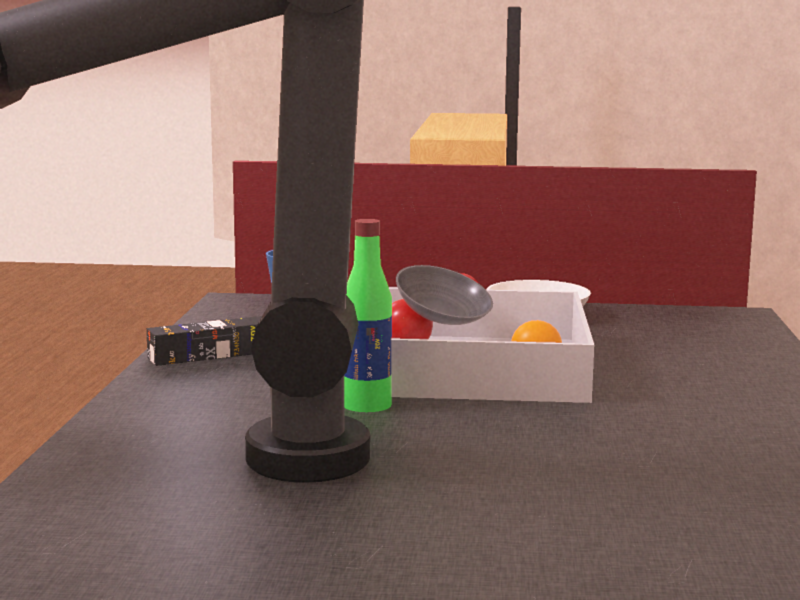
**Question:** what depth is the box at pixel (201, 340) at
Measure in meters.
**Answer:** 1.71

**Question:** Seen from the camera, which is farther off, the bowl at pixel (443, 295) or the spot at pixel (80, 33)?
**Answer:** bowl at pixel (443, 295)

**Question:** Please tell me the depth of the bottle at pixel (372, 327) as seen from the camera. Measure in meters.
**Answer:** 1.48

**Question:** Please tell me the depth of the spot at pixel (409, 342) as seen from the camera. Measure in meters.
**Answer:** 1.54

**Question:** Estimate the distance that separates the spot at pixel (80, 33) and the spot at pixel (466, 121). Measure in meters.
**Answer:** 2.27

